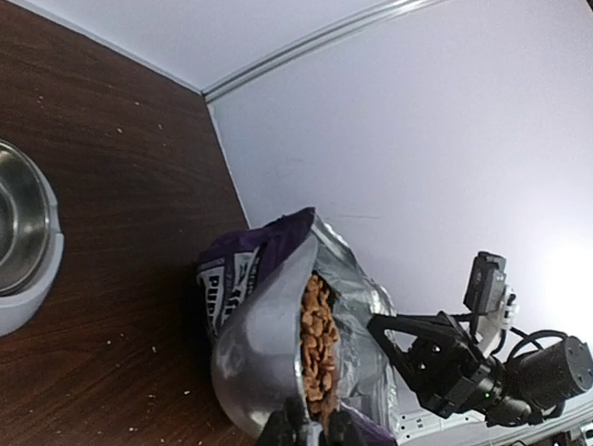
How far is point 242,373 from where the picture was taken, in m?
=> It's about 0.104 meters away.
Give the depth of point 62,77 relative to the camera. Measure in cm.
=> Its depth is about 38.4 centimeters.
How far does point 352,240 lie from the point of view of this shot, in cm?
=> The camera is 77.5 centimeters from point 352,240.
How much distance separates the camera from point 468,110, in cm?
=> About 70.2 centimeters from the camera.
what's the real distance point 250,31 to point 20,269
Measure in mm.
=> They're about 618 millimeters apart.
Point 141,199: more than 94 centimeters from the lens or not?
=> No.
